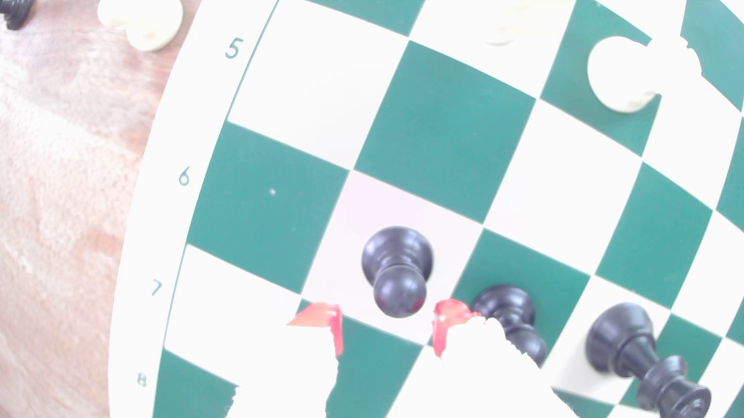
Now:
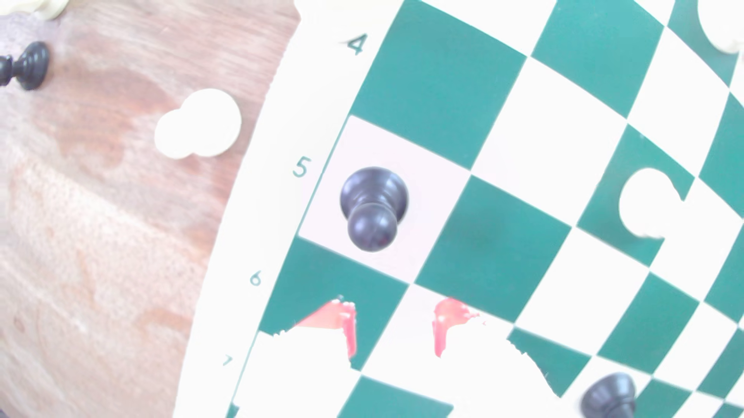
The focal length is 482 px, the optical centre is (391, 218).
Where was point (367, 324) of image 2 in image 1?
[307, 226]
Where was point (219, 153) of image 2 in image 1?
[159, 47]
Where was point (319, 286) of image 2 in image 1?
[249, 179]
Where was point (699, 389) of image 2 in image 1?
[727, 335]
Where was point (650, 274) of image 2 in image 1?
[644, 165]
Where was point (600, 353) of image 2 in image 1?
[600, 272]
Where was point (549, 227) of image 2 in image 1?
[508, 98]
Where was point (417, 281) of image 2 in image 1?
[358, 167]
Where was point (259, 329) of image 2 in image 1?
[188, 240]
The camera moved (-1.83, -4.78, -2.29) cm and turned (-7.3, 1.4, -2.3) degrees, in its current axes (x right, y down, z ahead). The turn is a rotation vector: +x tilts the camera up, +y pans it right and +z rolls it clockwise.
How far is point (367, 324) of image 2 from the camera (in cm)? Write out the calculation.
Match in image 1: (307, 226)
Lens distortion: small
With the camera's turn undone = (307, 226) rotated by (7.3, -1.4, 2.3) degrees = (295, 161)
Shift in y = 161 - 324 = -163 px
Pixels from centre = 161 - 218 = -57 px
Depth = (focal length * move down - pixels from centre * move ahead) / shift = (482 * (-4.78) - (-57) * (-2.29)) / (-163) = (-2303.96 - 130.53) / (-163) = -2434.49 / (-163) = 14.9 cm
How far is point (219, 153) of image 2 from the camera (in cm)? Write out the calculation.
Match in image 1: (159, 47)
Lens distortion: too large to triangulate
Depth by eye: about 12.8 cm
